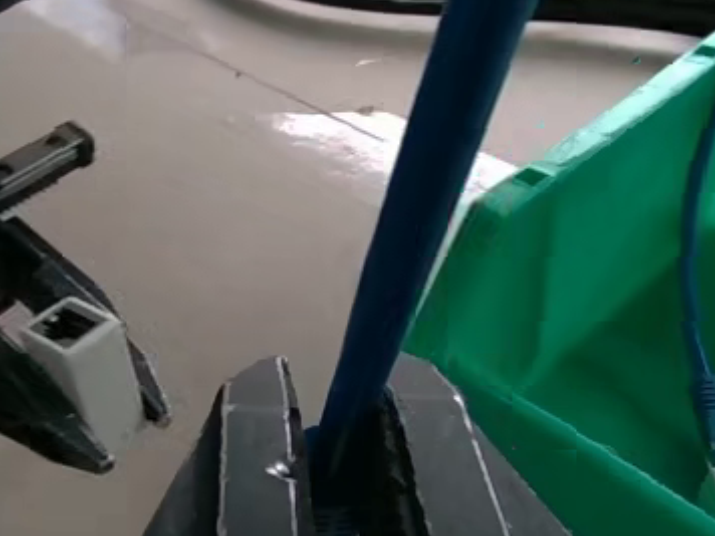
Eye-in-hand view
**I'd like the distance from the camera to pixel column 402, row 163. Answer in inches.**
~2.7 in.

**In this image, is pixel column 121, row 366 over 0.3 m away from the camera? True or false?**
False.

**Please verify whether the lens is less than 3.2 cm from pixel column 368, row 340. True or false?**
False.

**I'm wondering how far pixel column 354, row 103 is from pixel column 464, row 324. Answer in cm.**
~24.4 cm.

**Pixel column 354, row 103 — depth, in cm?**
~42.5 cm.

